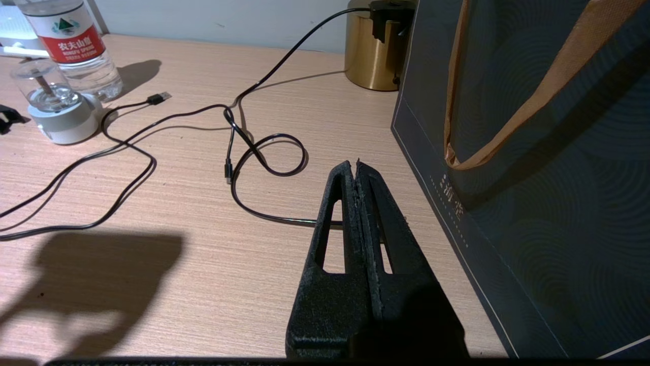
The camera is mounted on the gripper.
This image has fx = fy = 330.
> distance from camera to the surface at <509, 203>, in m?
0.237 metres or so.
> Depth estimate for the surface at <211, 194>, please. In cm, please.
36.5 centimetres, roughly.
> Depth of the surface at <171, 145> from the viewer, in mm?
The camera is 421 millimetres from the surface at <171, 145>.
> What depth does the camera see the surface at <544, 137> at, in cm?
Depth: 19.7 centimetres.
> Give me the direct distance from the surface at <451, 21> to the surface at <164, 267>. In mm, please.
My estimate is 331 millimetres.
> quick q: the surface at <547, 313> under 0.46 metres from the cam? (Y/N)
Y
